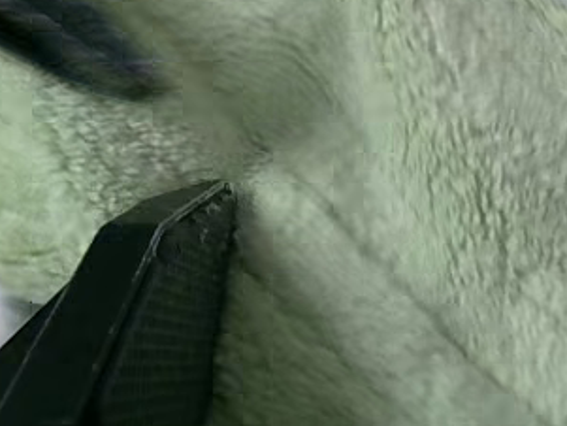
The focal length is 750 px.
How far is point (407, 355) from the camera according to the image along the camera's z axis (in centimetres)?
9.0

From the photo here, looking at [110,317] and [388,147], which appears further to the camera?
[388,147]

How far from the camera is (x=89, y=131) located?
0.097 m

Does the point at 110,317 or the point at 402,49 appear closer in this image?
the point at 110,317

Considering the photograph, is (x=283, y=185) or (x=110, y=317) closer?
(x=110, y=317)

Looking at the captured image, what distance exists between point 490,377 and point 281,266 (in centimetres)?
2.9

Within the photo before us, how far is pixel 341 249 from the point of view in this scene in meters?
0.096

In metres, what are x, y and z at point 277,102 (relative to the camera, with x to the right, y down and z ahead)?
(-0.001, -0.015, 0.103)

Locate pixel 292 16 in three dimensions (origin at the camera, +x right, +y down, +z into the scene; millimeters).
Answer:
(1, -28, 104)

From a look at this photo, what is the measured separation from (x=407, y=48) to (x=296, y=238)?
30 millimetres

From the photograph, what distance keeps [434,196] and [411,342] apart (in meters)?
0.018

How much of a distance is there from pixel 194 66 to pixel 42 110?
20mm

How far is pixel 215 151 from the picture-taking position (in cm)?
10.1

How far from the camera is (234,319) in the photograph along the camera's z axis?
94 millimetres

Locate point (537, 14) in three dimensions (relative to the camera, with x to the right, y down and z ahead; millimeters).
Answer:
(36, -28, 101)

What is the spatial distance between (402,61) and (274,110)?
19mm

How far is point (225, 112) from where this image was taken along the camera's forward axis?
10.3 centimetres

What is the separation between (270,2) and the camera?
104 millimetres

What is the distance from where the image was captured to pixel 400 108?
9.9 centimetres

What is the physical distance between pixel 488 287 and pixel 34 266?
5.6 cm

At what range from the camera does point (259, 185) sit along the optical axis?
100mm
